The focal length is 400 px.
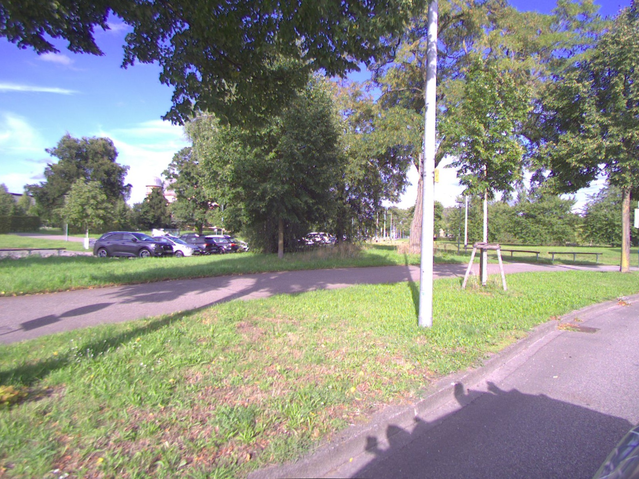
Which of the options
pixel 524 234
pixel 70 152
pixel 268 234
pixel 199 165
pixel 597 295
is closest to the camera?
pixel 597 295

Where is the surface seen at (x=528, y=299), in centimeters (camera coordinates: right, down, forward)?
(434, 120, 820)

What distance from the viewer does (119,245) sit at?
22.2 m

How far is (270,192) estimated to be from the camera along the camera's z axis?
15.1 metres

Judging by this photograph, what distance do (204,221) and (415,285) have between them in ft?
205

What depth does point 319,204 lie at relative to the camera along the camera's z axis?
52.2 ft

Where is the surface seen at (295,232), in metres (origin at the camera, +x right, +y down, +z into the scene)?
(-1.62, -0.44, 26.80)

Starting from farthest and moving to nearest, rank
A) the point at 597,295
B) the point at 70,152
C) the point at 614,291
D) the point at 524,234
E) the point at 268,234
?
1. the point at 70,152
2. the point at 524,234
3. the point at 268,234
4. the point at 614,291
5. the point at 597,295

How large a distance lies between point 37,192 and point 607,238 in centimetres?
8670

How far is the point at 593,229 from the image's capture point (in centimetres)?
5532

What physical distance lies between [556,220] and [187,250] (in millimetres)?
52672

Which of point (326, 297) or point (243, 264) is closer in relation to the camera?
point (326, 297)

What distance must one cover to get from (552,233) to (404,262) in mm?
56418

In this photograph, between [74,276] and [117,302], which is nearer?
[117,302]

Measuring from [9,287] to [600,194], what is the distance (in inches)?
2617

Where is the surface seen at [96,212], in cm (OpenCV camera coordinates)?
(-1991, -228, 3554)

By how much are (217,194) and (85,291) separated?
319 inches

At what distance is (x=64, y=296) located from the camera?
26.9ft

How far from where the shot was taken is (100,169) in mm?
65403

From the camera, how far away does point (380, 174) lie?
25166 millimetres

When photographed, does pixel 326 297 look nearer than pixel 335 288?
Yes

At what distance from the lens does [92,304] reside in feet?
24.4

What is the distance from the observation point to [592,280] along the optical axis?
13094 mm
